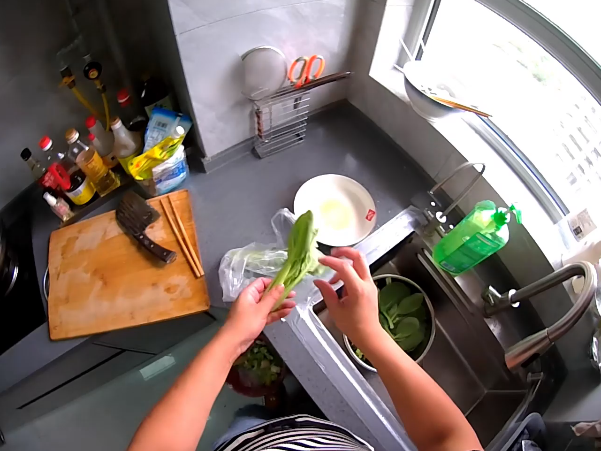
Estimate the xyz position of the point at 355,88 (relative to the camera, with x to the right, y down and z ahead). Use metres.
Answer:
(0.174, -0.428, 0.821)

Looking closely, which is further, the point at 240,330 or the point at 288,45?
the point at 288,45

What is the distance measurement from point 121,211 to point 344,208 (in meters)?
0.605

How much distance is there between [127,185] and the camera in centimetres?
72.3

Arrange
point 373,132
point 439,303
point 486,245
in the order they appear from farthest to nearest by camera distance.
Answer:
1. point 373,132
2. point 439,303
3. point 486,245

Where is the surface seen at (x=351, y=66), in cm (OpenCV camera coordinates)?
(15.9, -48.2, 77.6)

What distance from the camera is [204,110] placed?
61.9 cm

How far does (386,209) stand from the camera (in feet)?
2.527

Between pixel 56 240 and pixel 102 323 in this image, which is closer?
pixel 102 323

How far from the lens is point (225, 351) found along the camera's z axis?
1.209 ft

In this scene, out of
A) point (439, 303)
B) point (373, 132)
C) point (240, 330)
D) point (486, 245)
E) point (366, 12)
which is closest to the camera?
point (240, 330)

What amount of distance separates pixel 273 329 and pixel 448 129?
66.8 cm

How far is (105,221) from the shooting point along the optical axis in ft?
2.178

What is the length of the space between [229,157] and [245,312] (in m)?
0.499

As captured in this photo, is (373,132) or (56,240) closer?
(56,240)

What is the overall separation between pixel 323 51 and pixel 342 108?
281 mm

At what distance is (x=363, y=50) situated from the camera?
707 mm

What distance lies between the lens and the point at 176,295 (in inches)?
23.42

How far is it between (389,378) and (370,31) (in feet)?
2.623

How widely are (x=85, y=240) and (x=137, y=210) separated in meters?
0.181

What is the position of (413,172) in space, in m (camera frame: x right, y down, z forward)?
(0.348, -0.162, 0.834)

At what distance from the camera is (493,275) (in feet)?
2.175

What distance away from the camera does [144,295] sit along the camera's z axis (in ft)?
1.949
